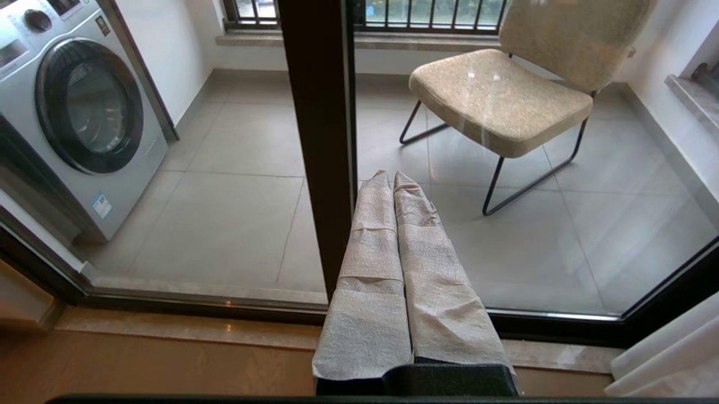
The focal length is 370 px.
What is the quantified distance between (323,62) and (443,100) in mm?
964

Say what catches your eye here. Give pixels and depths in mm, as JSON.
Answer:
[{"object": "light stone sill", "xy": [168, 326], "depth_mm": 1261}]

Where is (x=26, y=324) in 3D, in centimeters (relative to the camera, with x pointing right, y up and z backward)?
(-113.8, -38.0, -122.0)

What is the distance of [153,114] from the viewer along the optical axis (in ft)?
5.337

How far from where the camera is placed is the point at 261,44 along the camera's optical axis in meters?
1.988

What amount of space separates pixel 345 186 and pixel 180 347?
0.904 m

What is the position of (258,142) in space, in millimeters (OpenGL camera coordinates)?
(-529, 344, -1843)

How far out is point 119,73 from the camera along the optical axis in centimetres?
139.4

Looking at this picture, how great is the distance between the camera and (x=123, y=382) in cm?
114.5

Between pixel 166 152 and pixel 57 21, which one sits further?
pixel 166 152

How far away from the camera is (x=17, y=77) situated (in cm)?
103.4

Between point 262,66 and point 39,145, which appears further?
point 262,66

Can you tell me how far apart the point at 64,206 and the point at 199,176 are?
1.756 ft

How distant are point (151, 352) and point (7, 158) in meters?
0.750

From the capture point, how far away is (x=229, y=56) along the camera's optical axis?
2065 mm

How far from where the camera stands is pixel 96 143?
4.322ft

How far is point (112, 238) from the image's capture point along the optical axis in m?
1.469

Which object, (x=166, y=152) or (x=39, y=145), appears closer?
(x=39, y=145)
